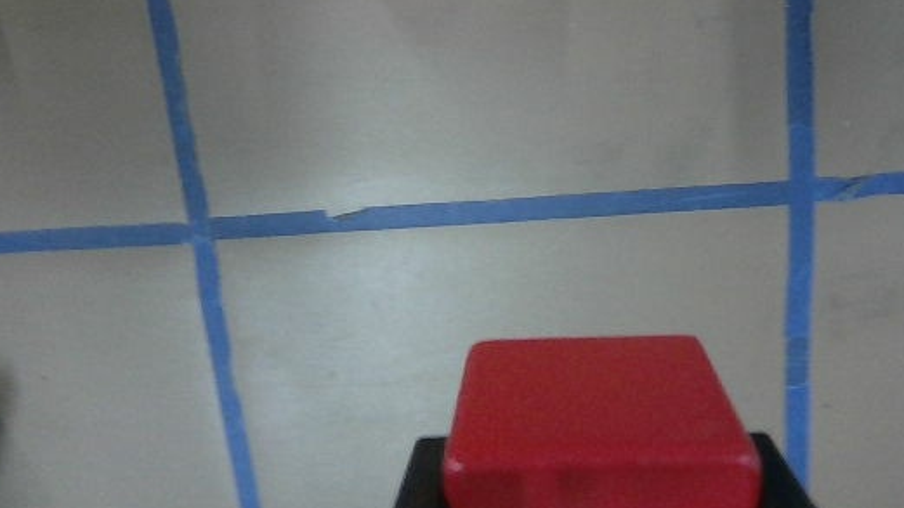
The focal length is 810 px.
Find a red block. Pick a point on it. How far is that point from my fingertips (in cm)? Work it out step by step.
Where the fingertips would meet: at (590, 477), depth ≈ 16.0 cm
Red block: at (602, 463), depth ≈ 12.5 cm
Ahead = object depth - fingertip depth = 12.5 - 16.0 = -3.5 cm
Right of the fingertips ≈ -0.1 cm
Down from the fingertips ≈ -1.5 cm
Straight-line distance = sqrt(ahead^2 + right^2 + down^2) = sqrt((-3.5)^2 + (-0.1)^2 + (-1.5)^2) = 3.8 cm
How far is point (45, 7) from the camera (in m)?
0.315
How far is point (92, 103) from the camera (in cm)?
32.4
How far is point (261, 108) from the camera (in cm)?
31.9
